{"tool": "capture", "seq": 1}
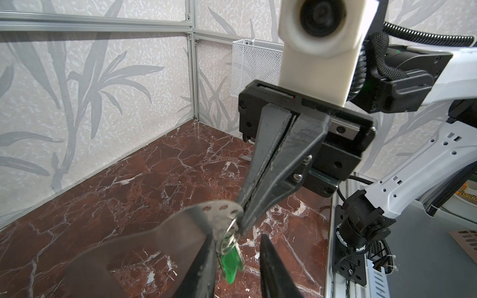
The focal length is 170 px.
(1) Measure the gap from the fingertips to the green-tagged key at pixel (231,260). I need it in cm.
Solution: 1.6cm
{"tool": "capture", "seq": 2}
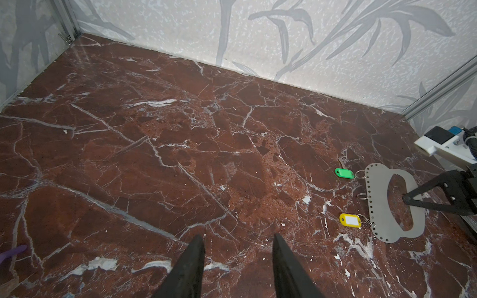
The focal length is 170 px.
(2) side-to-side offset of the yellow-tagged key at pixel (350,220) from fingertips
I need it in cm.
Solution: 22.9cm right
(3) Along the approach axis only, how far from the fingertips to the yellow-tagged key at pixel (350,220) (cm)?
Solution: 17.5cm
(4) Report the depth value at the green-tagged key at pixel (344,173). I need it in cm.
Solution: 40.3cm
